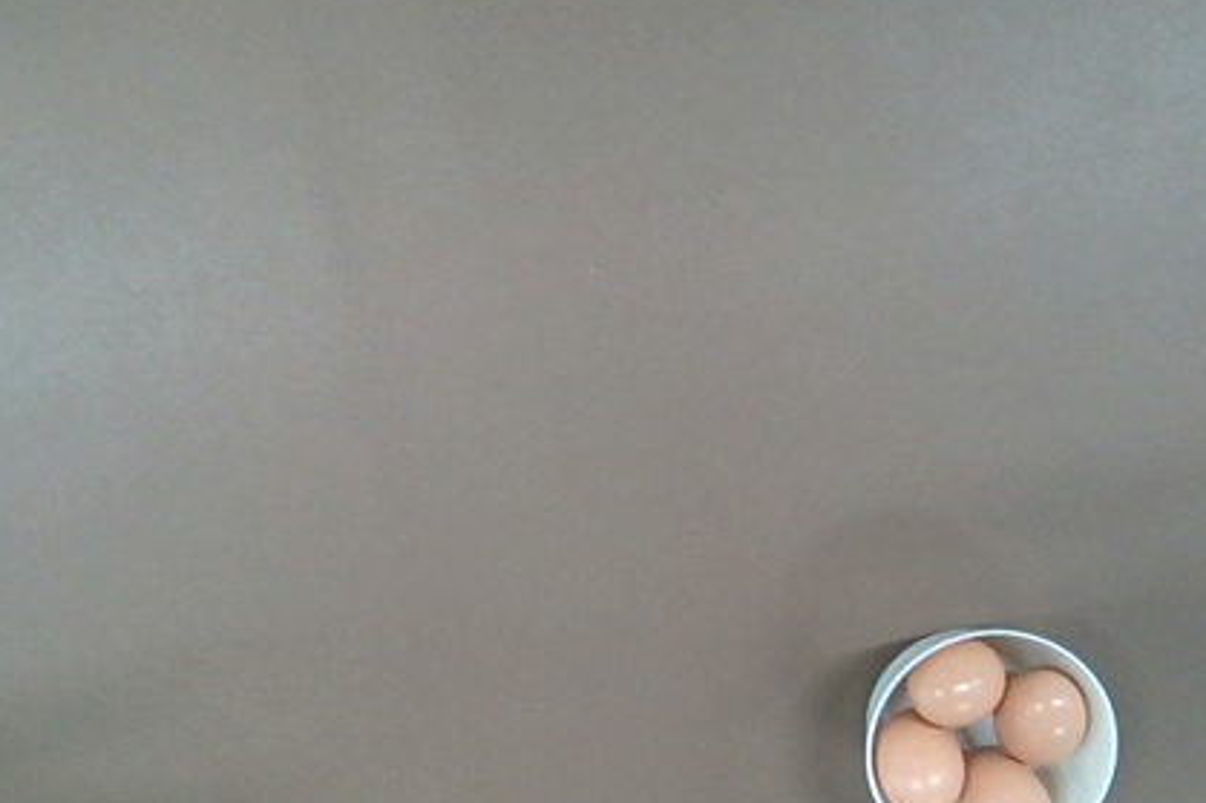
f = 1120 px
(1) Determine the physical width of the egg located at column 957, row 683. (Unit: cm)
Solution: about 4.6 cm
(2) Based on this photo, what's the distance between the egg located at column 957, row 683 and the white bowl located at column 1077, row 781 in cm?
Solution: about 8.6 cm
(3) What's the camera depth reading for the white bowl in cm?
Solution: about 53.5 cm
